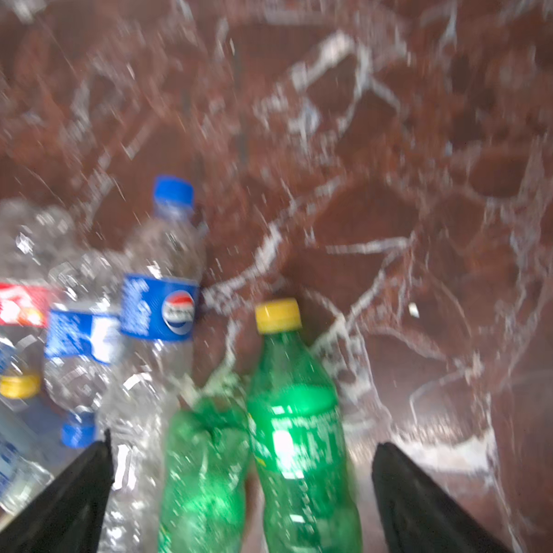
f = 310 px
Decreasing the gripper's distance from the green bottle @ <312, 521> requires a lateral move to the right.
For the yellow cap @ <279, 317> to line up with the gripper, a person would need to move it in this view to the left.
The yellow cap @ <279, 317> is the target; the vertical direction the green bottle needs to travel in the image is up.
